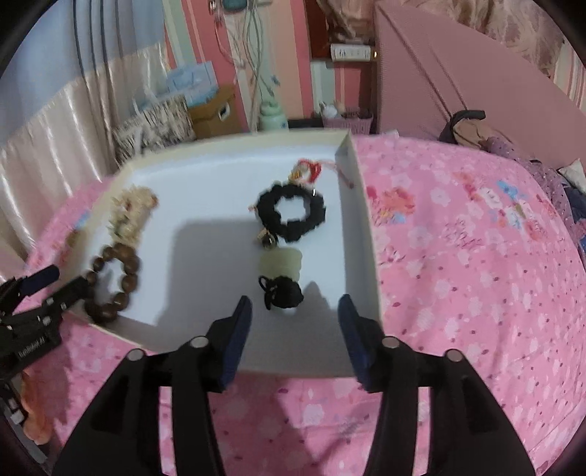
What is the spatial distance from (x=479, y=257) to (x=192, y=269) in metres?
0.262

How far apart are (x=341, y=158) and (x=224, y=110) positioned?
667 millimetres

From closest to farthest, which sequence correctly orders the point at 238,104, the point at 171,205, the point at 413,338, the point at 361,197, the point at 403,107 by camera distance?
the point at 413,338 → the point at 361,197 → the point at 171,205 → the point at 403,107 → the point at 238,104

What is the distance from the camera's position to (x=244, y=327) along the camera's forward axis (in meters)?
0.093

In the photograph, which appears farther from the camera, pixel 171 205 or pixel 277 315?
pixel 171 205

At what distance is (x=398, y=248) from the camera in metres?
0.178

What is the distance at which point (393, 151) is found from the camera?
249 millimetres

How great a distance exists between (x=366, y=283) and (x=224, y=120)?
0.794 m

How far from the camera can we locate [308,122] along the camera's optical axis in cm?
84.9

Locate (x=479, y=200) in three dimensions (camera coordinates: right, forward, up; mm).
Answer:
(209, 186, 45)

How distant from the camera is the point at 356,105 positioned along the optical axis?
796 mm

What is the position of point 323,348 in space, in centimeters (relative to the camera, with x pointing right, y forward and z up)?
(2.0, 14.2, -7.4)

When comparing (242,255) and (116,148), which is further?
(116,148)

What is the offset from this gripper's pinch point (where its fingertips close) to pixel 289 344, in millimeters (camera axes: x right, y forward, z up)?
(-4, 17, -36)

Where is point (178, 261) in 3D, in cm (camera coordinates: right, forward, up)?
(-10.9, 19.4, -2.0)

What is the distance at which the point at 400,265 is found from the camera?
169mm

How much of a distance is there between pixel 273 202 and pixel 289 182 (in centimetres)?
2.9

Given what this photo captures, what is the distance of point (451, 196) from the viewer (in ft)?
0.637

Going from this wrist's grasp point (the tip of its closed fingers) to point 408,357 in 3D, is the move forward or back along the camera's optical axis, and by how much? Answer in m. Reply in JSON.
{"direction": "back", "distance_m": 0.069}

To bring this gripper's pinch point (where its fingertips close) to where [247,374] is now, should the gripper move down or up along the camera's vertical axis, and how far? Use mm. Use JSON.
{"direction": "down", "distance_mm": 57}

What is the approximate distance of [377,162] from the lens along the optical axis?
24.1 centimetres

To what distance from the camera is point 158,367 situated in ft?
0.200

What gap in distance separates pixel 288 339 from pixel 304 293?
36 mm

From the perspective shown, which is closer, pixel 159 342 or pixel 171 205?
pixel 159 342

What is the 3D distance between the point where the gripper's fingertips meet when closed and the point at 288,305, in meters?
0.022

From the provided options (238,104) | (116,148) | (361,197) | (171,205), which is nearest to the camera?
(361,197)

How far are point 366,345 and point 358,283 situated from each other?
0.095 metres
